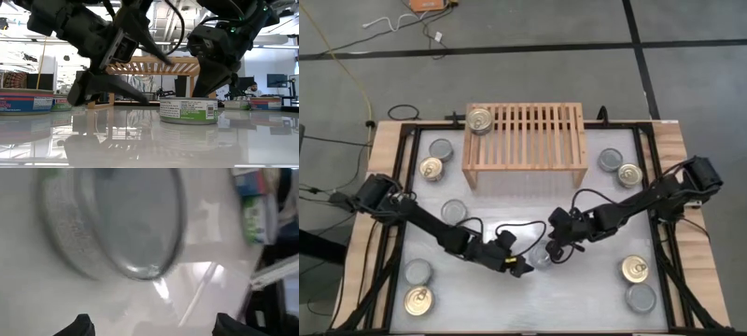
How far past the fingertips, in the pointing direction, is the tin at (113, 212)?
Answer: 1.4 cm ahead.
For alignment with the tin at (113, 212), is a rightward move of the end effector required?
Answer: no
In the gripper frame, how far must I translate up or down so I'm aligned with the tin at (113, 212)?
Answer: It's 4.7 cm up.
